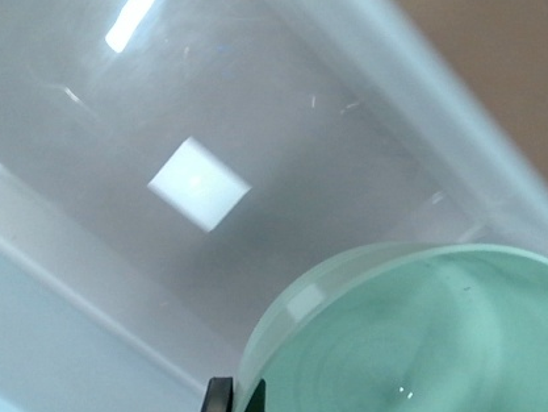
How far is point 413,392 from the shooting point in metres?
0.177

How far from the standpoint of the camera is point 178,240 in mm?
300

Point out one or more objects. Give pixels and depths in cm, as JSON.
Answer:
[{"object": "bin", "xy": [118, 117], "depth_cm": 27.7}, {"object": "bowl", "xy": [463, 394], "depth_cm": 17.4}]

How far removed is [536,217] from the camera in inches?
8.50

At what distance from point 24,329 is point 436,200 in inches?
9.54

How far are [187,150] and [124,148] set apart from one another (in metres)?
0.035

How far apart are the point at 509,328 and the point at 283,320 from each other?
7.6 cm

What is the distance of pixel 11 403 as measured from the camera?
0.726 ft

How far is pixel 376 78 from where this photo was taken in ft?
0.921

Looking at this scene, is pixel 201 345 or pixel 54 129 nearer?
pixel 54 129

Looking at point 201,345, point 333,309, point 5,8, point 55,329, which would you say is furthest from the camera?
point 201,345

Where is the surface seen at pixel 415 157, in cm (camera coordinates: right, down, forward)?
(8.2, -2.8, 29.6)

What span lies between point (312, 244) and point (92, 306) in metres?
0.139

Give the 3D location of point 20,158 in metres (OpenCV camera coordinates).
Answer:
(-0.140, -0.026, 0.279)

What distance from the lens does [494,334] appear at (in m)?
0.168

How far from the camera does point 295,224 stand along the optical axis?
303mm

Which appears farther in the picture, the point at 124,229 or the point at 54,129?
the point at 124,229

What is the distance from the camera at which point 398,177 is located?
29.9cm
